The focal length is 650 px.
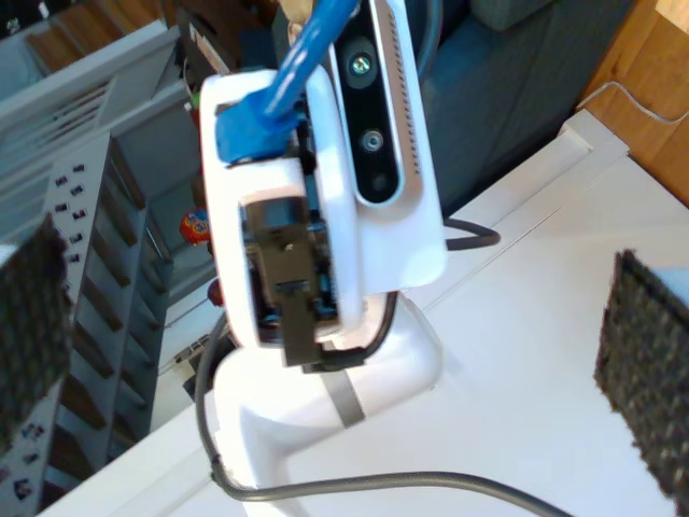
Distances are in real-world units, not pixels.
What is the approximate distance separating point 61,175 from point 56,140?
0.538ft

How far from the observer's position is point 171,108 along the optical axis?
3279 millimetres

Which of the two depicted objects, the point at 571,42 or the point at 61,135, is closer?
the point at 571,42

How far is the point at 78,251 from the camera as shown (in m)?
3.131

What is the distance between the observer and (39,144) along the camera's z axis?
297.7cm

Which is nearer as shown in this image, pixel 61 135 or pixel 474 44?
pixel 474 44

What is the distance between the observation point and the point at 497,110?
1.422 metres

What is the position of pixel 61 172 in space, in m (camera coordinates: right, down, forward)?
(-1.359, -0.390, 3.091)

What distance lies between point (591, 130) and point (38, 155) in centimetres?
240.5

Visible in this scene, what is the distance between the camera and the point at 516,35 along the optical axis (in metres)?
1.222

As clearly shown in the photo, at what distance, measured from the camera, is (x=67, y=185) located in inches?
121.58

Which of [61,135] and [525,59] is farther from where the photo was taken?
[61,135]

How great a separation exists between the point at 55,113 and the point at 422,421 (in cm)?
226.7

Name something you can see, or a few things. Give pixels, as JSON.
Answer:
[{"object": "cable", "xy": [307, 49]}]

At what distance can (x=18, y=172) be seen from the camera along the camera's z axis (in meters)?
3.018

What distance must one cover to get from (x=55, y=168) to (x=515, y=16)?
8.375 ft

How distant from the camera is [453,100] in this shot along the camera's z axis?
1214 millimetres

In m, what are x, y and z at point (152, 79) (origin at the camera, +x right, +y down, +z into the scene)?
(-0.931, -0.824, 3.072)
